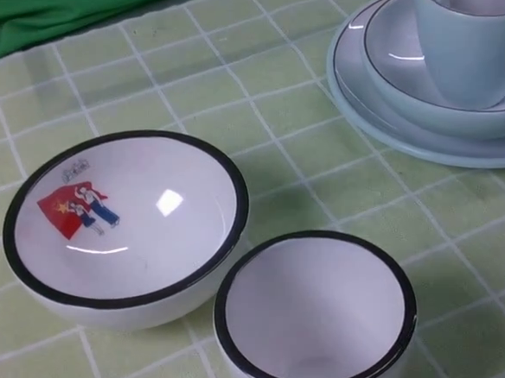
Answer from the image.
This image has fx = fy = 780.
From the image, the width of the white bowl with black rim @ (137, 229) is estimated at 11.1 centimetres.
